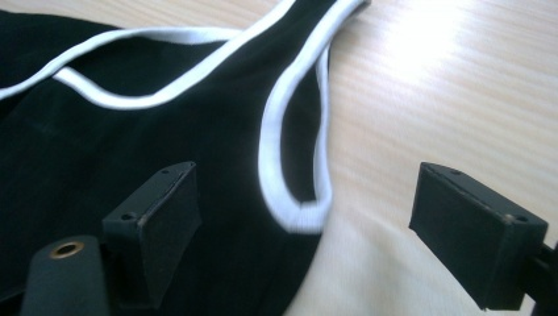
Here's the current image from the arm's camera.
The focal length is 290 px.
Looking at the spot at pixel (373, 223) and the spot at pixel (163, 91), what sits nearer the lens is the spot at pixel (373, 223).
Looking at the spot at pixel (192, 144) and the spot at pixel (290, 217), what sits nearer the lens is the spot at pixel (290, 217).
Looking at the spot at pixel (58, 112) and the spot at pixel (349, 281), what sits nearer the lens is the spot at pixel (349, 281).
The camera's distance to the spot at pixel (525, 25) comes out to 18.4 cm.
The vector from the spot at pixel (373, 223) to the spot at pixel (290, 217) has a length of 3.8 cm.
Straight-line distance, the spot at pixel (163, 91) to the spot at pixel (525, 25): 23.7 cm.
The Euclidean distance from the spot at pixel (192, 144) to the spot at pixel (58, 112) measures 9.7 cm.
